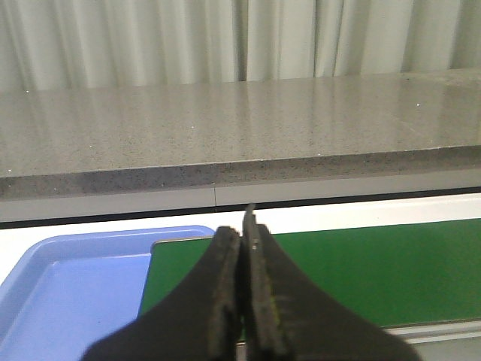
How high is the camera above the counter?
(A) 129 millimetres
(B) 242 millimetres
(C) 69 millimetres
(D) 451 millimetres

(B) 242 millimetres

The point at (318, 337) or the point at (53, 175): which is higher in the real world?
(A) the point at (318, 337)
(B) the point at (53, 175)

(A) the point at (318, 337)

